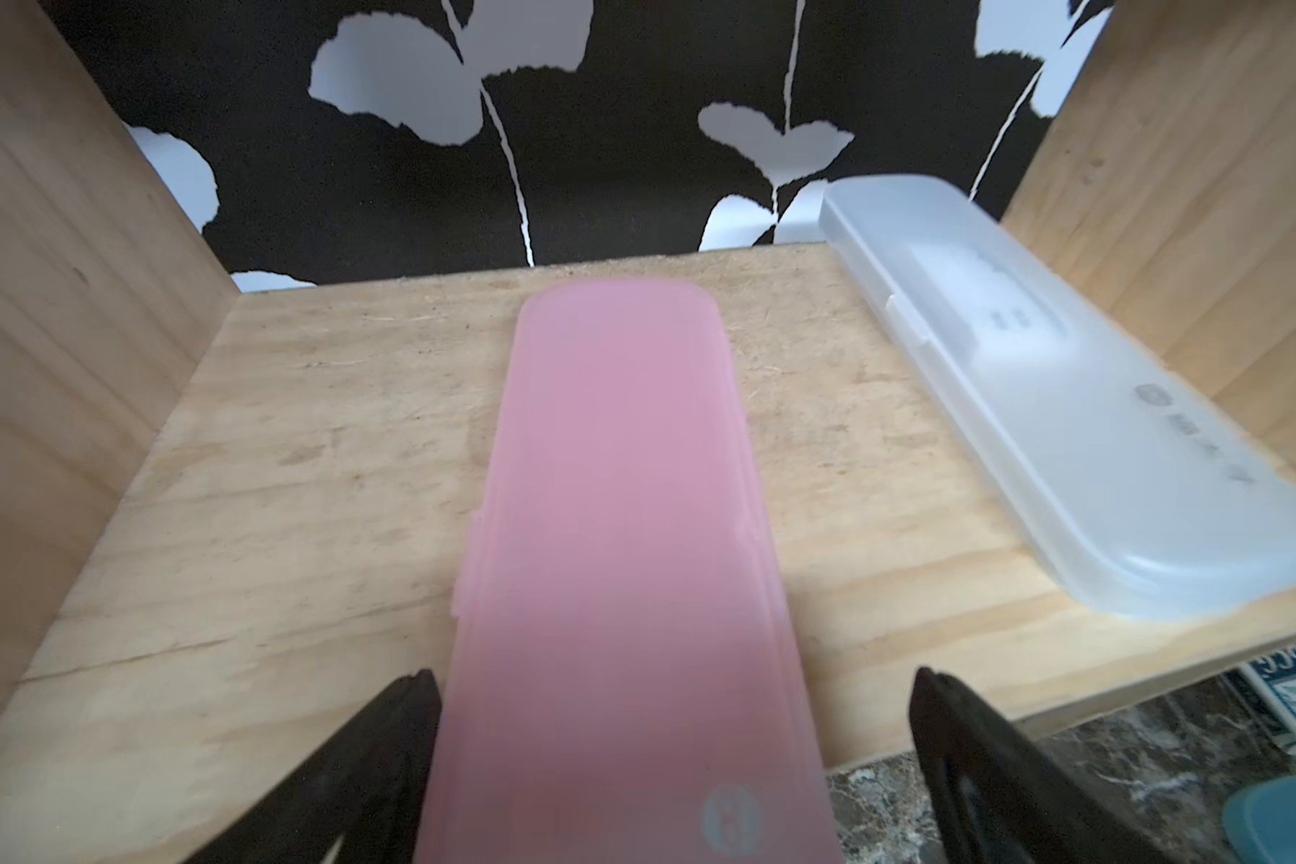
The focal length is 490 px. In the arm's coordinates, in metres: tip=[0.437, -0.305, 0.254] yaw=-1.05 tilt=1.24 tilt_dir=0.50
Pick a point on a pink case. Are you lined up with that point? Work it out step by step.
Pink case: pixel (628, 745)
Where the gripper would land if lowered vertically: (680, 700)
Gap right in the picture ≈ -0.010 m
Gap up in the picture ≈ -0.008 m
Picture right, in the arm's axes = (cos(yaw), sin(yaw)) = (cos(-1.05), sin(-1.05)) = (0.498, -0.867)
Picture up, in the arm's axes = (-sin(yaw), cos(yaw)) = (0.867, 0.498)
Move = gap right × picture right + gap up × picture up = -0.010 × (0.498, -0.867) + (-0.008) × (0.867, 0.498) = (-0.012, 0.005) m
Goal = tip + move = (0.437, -0.305) + (-0.012, 0.005) = (0.425, -0.300) m
Length of the move = √((-0.012)² + 0.005²) = 0.013 m
Lined up (within 0.02 m)? 0.013 < 0.02, so yes
